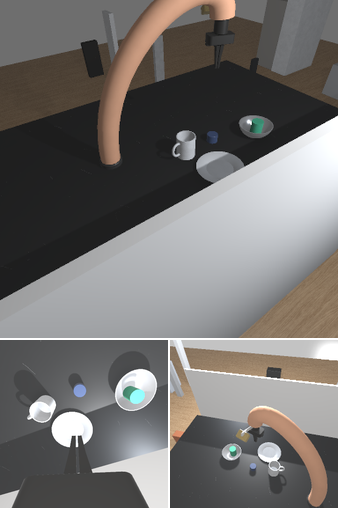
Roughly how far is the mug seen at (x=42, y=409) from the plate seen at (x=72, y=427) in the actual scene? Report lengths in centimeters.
15
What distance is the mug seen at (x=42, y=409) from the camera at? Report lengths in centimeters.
49
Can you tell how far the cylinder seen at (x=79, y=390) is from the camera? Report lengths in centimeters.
43
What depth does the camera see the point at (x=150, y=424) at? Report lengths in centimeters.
56
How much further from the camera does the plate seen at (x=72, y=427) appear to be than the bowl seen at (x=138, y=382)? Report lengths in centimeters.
7
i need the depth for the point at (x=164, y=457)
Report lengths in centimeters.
67
